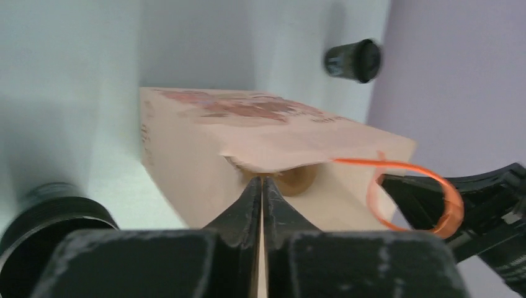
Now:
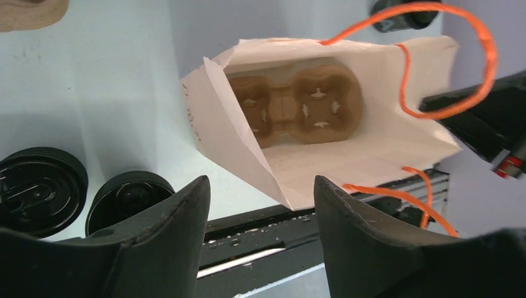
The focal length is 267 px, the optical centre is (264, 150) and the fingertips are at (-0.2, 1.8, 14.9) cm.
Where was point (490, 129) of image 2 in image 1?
[425, 211]
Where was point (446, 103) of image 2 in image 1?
[399, 185]
